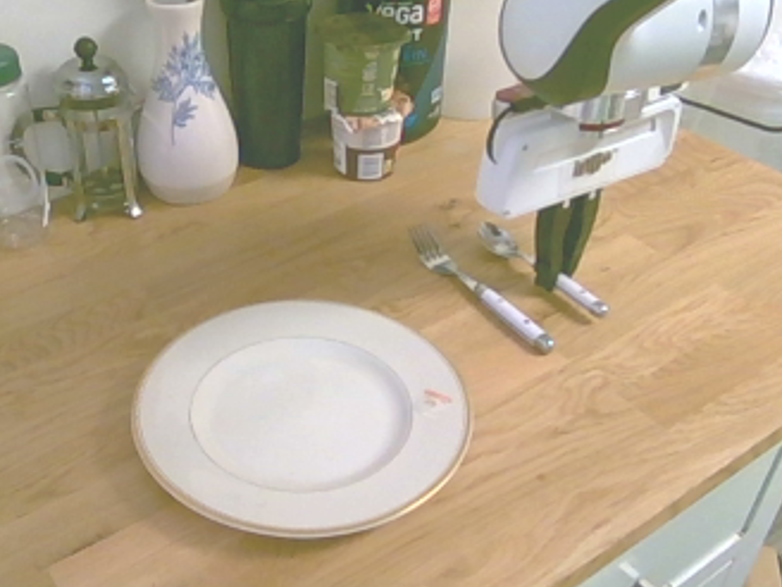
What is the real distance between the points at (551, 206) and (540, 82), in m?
0.209
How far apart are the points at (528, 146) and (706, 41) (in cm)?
15.8
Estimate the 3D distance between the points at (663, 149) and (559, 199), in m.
0.118
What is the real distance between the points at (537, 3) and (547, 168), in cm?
19.2
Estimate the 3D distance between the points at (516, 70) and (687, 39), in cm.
10.6
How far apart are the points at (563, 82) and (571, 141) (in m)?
0.171
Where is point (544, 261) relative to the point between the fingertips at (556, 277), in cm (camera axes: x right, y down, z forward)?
-1.6, -1.5, -1.6
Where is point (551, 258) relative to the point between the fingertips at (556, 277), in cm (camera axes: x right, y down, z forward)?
-1.3, -1.6, -2.7
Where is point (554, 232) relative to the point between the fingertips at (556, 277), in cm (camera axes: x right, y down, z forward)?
-1.7, -3.8, -4.8
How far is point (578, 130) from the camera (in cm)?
74.3
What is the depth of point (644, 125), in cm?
78.8
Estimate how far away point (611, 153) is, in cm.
78.0
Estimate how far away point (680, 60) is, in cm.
60.0
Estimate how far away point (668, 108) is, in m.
0.779
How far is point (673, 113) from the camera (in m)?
0.787
